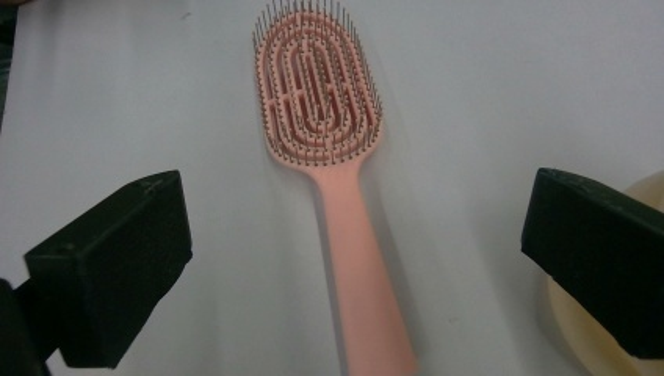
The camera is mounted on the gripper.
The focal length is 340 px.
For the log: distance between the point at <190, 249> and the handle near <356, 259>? roughly 91 millimetres
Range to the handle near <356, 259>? Roughly 162 millimetres from the viewpoint.
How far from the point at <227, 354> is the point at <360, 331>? I get 72 millimetres.
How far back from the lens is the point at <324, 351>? Close to 170 millimetres.
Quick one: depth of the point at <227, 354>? It's 171 millimetres away.
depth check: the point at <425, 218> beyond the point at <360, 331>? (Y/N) Y
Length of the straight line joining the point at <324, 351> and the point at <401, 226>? Straight line: 78 millimetres.
